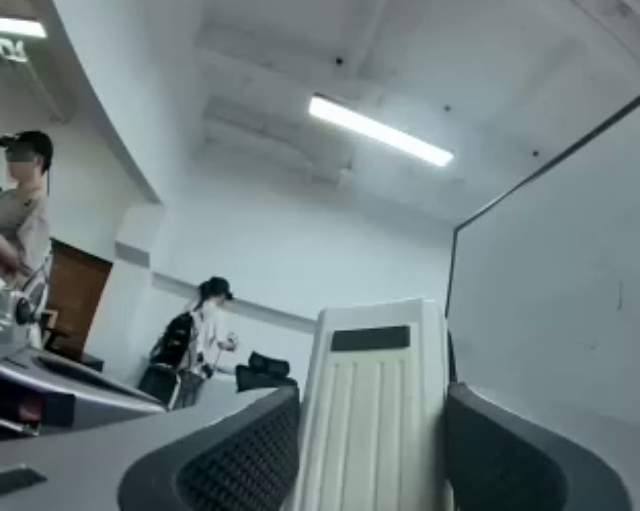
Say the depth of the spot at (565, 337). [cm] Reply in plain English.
The spot at (565, 337) appears at a camera distance of 47.9 centimetres.
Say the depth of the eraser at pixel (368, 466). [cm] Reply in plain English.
The eraser at pixel (368, 466) appears at a camera distance of 8.9 centimetres.
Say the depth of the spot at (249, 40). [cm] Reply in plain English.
The spot at (249, 40) appears at a camera distance of 264.1 centimetres.
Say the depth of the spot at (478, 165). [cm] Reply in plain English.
The spot at (478, 165) appears at a camera distance of 311.6 centimetres.
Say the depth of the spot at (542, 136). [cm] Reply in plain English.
The spot at (542, 136) appears at a camera distance of 244.9 centimetres.
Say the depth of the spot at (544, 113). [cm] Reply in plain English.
The spot at (544, 113) appears at a camera distance of 221.7 centimetres.
